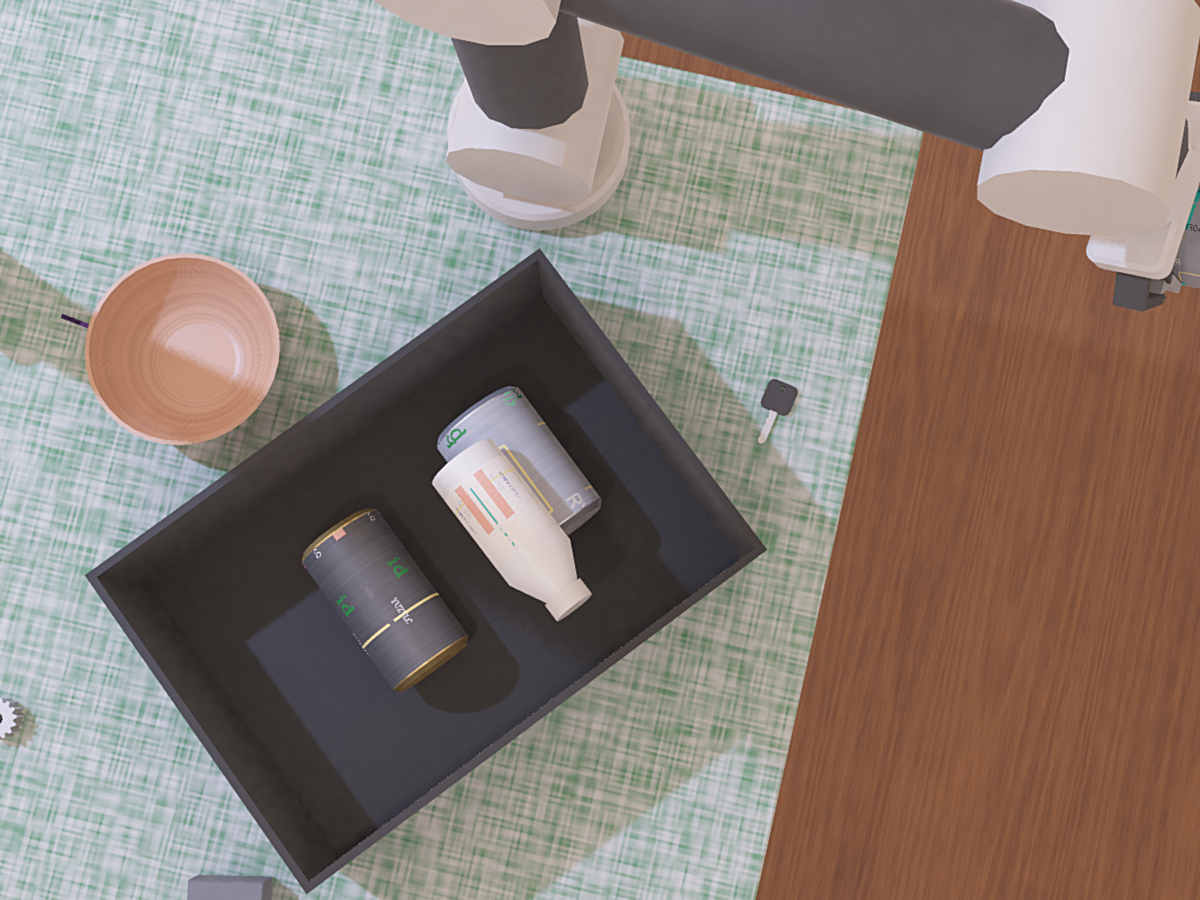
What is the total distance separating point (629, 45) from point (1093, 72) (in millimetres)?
1444

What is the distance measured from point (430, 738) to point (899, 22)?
2.026ft

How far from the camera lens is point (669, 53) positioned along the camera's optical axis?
87.04 inches

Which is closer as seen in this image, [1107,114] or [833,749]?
[1107,114]

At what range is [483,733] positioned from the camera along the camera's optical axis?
3.802ft

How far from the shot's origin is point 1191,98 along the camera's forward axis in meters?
1.036

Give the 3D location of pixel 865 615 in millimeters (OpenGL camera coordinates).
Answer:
(356, -222, -2107)

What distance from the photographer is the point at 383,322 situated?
120.3cm

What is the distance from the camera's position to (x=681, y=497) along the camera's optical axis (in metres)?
1.182

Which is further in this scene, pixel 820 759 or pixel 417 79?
pixel 820 759

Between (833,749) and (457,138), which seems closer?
(457,138)

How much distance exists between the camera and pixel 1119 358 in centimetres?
215.3

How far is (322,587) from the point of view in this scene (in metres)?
1.126

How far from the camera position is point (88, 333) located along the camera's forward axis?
1149 millimetres

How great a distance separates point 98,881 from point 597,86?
2.224 feet

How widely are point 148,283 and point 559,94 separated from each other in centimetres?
36.0

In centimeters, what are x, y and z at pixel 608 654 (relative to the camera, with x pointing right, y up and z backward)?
(0.6, -15.2, -116.6)
